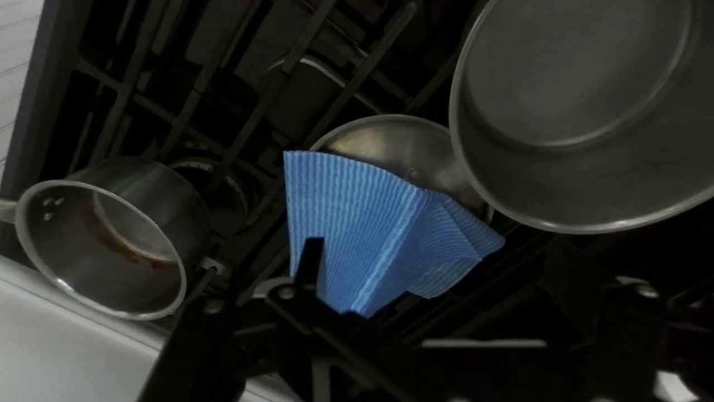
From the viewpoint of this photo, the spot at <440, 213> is 13.8 in away.
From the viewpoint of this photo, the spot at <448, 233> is 14.6 in away.
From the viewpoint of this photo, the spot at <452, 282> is 17.6 in away.
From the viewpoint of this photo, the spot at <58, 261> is 15.5 in away.
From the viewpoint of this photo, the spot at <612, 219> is 10.8 in away.
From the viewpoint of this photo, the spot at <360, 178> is 14.0 in away.
